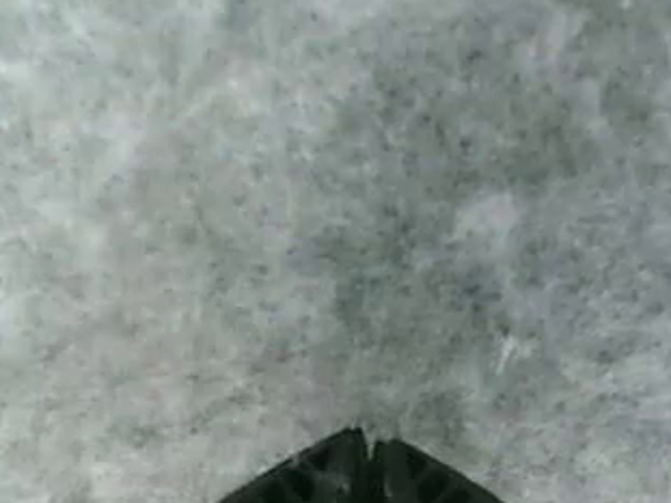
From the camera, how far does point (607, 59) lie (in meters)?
0.125

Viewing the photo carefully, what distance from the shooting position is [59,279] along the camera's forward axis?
135 mm

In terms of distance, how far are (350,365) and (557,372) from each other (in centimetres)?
2.9

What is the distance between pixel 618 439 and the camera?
0.134 metres

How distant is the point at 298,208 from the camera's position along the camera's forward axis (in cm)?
13.1

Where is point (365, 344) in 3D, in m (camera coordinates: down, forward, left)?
(0.013, 0.134, -0.004)

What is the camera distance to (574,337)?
0.433 feet

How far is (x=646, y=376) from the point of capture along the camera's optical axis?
13.2cm

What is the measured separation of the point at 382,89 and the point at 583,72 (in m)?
0.026

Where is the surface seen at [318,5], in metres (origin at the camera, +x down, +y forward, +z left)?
(-0.031, 0.125, 0.002)

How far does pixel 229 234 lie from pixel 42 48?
1.28 inches

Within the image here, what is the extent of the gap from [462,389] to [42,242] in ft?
0.196

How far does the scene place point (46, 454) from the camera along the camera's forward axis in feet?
0.460

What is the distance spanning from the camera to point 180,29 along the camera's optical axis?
127mm

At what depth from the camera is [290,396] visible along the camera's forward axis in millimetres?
136

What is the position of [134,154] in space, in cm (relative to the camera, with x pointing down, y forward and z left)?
(-1.2, 13.0, 2.6)
